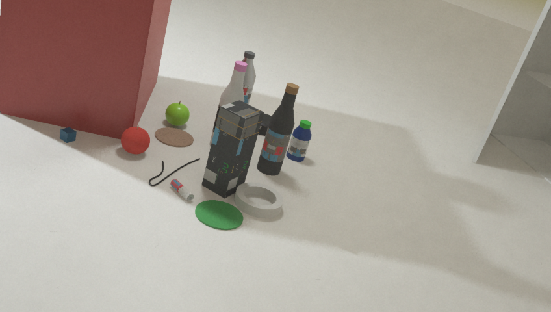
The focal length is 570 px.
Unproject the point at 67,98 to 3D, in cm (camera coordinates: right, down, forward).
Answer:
(-48.3, -13.3, 133.3)

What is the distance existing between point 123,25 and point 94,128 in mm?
266

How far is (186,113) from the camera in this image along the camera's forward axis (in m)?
1.509

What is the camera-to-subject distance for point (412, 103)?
2.257m

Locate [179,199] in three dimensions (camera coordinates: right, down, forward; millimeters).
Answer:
(-205, 92, 1222)

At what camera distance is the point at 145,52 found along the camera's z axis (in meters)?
1.293

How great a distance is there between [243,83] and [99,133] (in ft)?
1.388

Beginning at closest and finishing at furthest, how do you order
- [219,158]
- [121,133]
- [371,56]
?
[219,158] → [121,133] → [371,56]

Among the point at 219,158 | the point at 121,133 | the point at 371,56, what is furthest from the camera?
the point at 371,56

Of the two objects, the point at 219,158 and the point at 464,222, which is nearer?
the point at 219,158

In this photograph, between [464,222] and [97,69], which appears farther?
[464,222]

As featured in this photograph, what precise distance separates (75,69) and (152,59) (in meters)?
0.231

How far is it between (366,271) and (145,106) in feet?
2.516

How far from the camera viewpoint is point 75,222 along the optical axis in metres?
1.062

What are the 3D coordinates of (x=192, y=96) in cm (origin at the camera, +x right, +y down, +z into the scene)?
(-25.2, -18.0, 173.6)

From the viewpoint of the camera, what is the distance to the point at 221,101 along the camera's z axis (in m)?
1.420

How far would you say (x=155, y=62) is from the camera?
62.39 inches

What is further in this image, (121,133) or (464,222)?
(464,222)

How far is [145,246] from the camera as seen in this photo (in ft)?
3.464

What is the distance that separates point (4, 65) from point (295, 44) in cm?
149.4

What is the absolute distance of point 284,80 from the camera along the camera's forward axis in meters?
2.092

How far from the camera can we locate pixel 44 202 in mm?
1091

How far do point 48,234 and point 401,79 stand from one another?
1.851 meters
